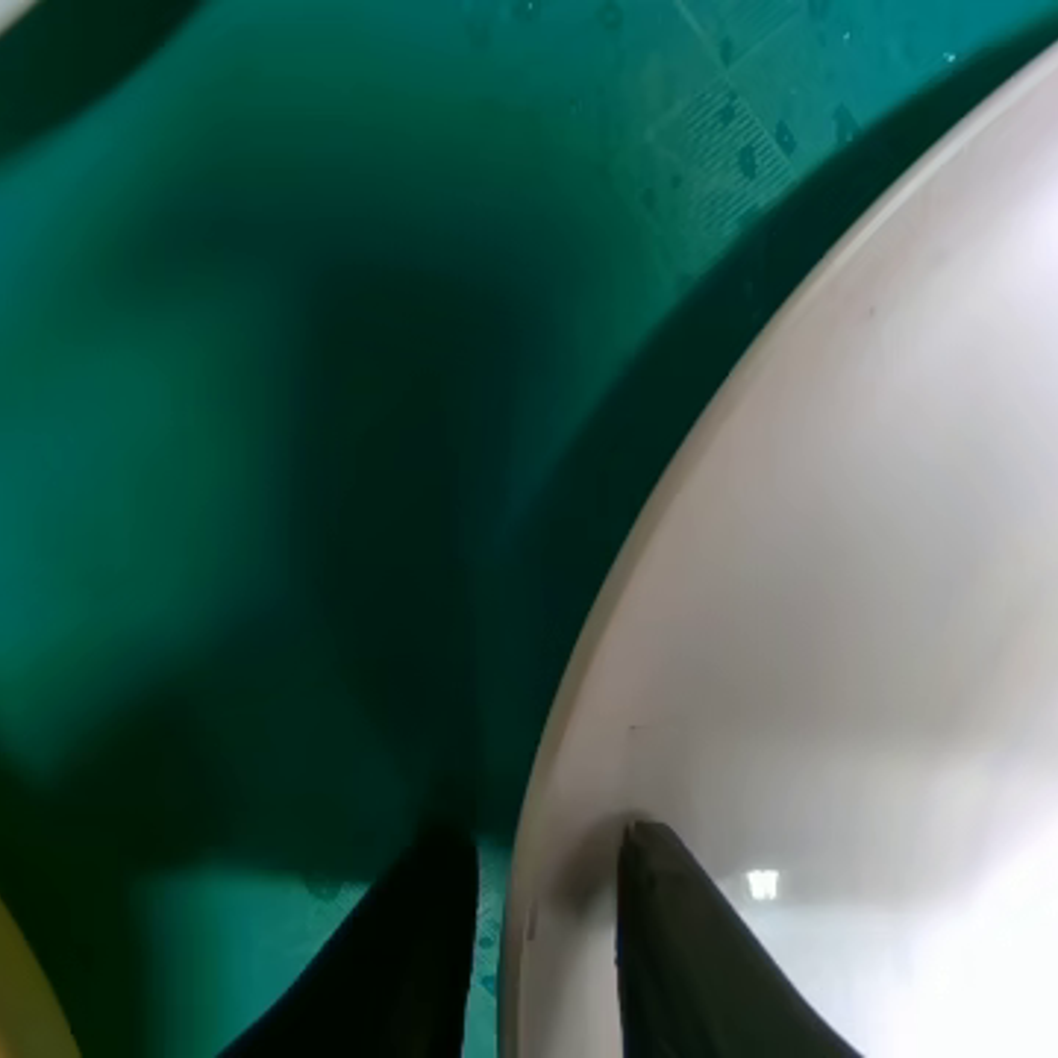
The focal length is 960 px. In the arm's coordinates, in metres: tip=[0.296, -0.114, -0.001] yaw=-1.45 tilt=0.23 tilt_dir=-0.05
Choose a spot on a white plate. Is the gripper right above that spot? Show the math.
White plate: at (1027, 674)
Spot straight below the gripper: (536, 858)
Gap right in the picture ≈ 0.051 m
Gap up in the picture ≈ 0.018 m
Picture right, in the arm's axes = (cos(yaw), sin(yaw)) = (cos(-1.45), sin(-1.45)) = (0.121, -0.993)
Picture up, in the arm's axes = (-sin(yaw), cos(yaw)) = (0.993, 0.121)
Move = gap right * picture right + gap up * picture up = 0.051 * (0.121, -0.993) + 0.018 * (0.993, 0.121) = (0.024, -0.048) m
Goal = tip + move = (0.296, -0.114) + (0.024, -0.048) = (0.320, -0.162) m
Distance to move = sqrt(0.024^2 + (-0.048)^2) = 0.054 m
Lined up (within 0.02 m)? 0.054 >= 0.02, so no
